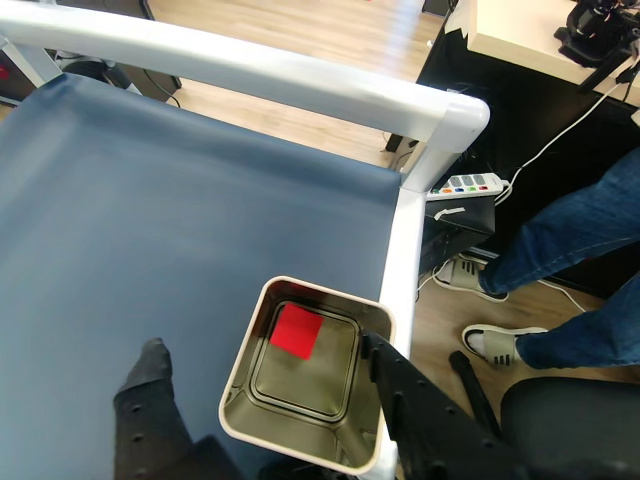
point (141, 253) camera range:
23 centimeters.
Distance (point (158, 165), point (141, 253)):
10 centimeters.
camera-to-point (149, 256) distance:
23 centimeters.
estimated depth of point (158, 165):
26 centimeters.
